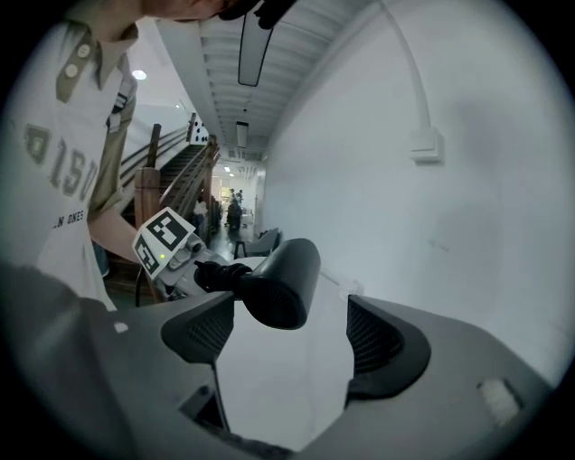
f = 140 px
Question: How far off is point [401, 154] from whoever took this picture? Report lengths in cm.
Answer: 31.1

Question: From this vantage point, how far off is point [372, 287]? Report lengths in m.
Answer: 0.418

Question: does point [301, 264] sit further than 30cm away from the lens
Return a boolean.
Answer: false

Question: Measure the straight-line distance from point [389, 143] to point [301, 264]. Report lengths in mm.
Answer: 502

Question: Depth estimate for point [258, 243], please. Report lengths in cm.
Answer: 130.8

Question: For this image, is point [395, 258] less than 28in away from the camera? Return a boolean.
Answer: true

